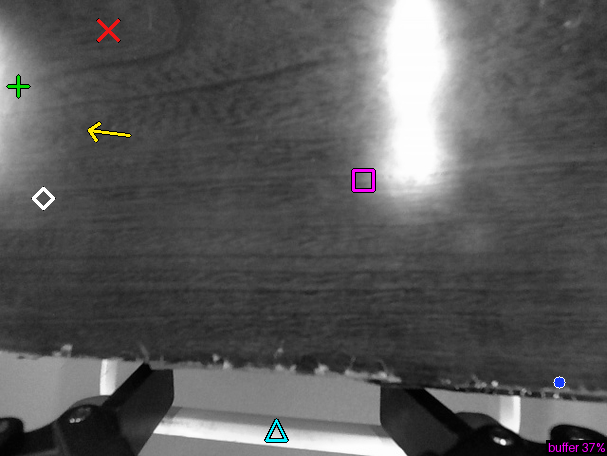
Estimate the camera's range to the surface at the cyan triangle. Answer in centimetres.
14.5 centimeters

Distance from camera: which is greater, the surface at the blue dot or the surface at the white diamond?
the surface at the white diamond

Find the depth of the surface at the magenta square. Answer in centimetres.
9.8 centimeters

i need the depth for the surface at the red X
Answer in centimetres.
11.7 centimeters

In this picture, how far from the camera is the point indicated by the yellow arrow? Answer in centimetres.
11.1 centimeters

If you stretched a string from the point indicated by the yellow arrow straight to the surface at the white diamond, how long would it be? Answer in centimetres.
2.4 centimeters

